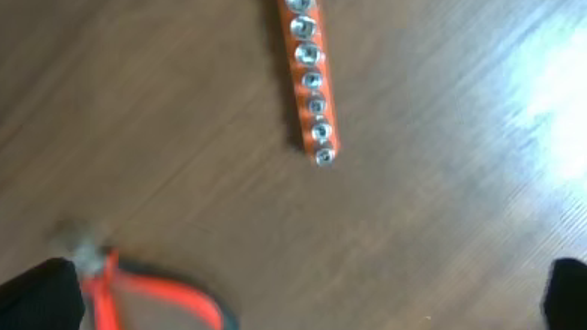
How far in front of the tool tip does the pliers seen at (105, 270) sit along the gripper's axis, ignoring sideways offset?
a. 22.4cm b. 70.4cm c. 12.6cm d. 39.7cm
c
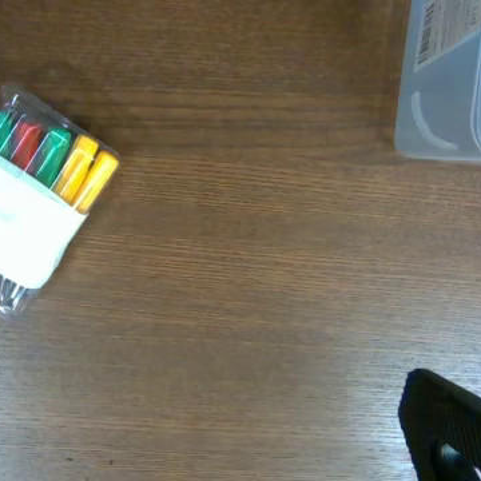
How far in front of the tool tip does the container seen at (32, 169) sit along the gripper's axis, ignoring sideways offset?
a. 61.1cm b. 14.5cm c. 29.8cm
b
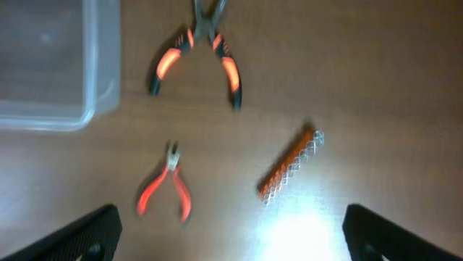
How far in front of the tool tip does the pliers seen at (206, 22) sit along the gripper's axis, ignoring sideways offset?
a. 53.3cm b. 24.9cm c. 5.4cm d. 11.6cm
b
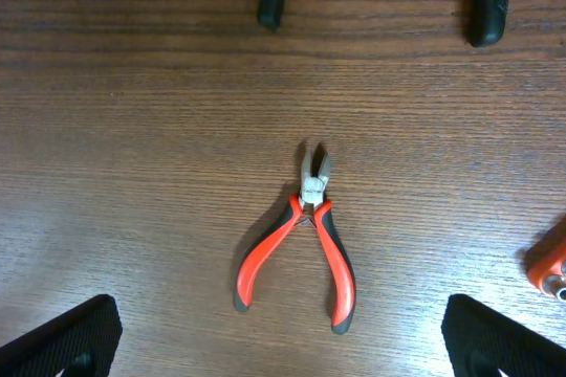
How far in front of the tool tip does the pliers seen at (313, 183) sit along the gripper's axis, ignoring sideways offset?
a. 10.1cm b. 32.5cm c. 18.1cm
a
